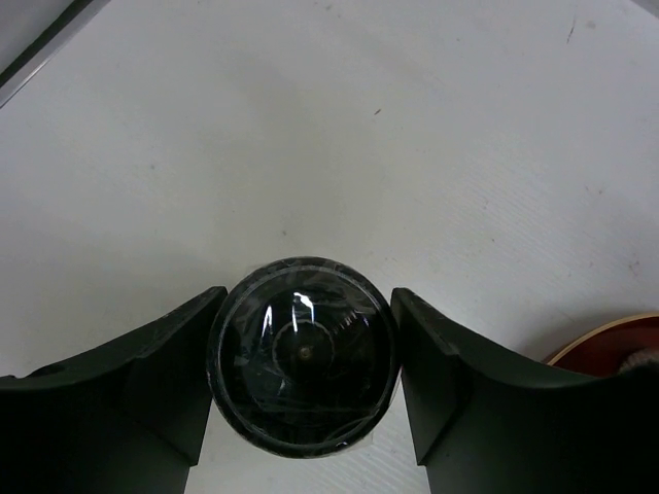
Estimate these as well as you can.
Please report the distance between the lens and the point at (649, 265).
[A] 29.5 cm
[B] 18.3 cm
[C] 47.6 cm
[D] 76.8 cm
A
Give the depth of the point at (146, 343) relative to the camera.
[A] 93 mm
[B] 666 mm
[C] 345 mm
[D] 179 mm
A
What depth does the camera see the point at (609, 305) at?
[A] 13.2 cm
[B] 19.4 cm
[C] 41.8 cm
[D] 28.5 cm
D
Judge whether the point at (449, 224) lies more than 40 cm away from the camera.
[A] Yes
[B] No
B
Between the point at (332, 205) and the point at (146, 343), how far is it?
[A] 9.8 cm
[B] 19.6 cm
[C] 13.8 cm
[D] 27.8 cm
B
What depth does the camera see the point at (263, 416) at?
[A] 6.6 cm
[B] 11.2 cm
B
